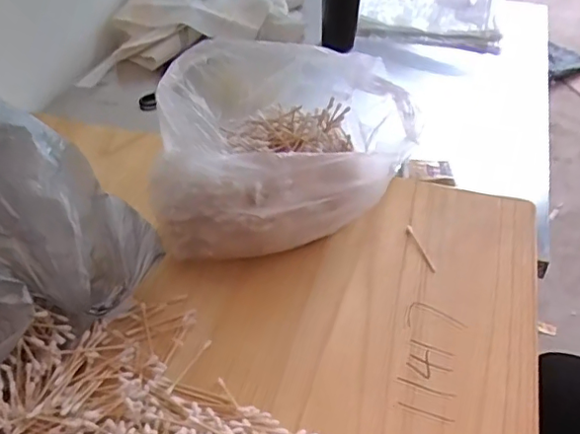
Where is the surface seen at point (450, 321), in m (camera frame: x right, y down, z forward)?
(0.156, 0.101, 0.547)

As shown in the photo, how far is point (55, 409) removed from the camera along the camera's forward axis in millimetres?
465

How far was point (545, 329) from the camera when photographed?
1097mm

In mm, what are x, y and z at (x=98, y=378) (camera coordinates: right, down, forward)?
(-168, 141, 493)

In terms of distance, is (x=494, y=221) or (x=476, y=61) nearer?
(x=494, y=221)

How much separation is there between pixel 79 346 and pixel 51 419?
7.4 centimetres

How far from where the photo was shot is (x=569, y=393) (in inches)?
20.60

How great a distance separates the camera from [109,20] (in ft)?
3.56

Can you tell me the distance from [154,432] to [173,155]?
0.808ft

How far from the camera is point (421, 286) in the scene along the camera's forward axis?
22.62 inches

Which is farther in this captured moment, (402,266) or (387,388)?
(402,266)

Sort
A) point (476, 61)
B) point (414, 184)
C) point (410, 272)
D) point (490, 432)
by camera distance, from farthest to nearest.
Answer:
point (476, 61), point (414, 184), point (410, 272), point (490, 432)

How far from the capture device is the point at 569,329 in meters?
1.10

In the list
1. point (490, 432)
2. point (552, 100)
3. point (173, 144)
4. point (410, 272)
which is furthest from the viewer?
point (552, 100)

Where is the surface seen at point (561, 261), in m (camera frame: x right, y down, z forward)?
(0.593, 0.098, 1.228)

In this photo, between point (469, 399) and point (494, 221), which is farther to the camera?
point (494, 221)

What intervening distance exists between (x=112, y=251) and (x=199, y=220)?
0.09 meters

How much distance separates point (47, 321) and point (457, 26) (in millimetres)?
930

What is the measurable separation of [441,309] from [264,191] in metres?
0.21

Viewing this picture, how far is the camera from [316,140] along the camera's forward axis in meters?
0.61

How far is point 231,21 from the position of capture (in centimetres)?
105.4

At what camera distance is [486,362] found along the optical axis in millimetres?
517

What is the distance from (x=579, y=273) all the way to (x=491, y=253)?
735 millimetres
